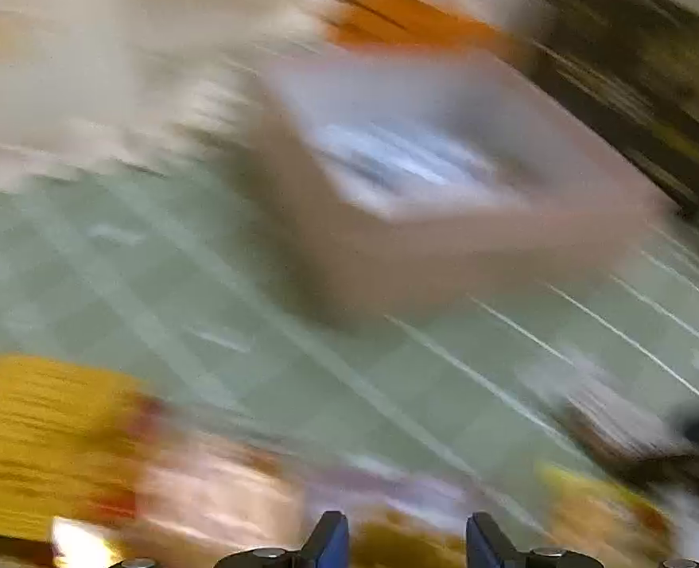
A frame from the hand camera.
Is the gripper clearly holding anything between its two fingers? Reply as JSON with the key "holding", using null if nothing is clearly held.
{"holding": null}
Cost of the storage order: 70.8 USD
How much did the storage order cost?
The storage order cost 70.8 USD.
Given the spot near 403,558 and the pink box near 443,208, return the one closer to the camera.
The spot near 403,558.
Out of the surface at 692,80 and the surface at 599,113, which one is the farther away?
The surface at 599,113.
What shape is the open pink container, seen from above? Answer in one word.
Rectangular
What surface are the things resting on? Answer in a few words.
A green checked cloth with pale lines
The spot near 403,558 to the pink box near 443,208, how far?
14.8 centimetres.
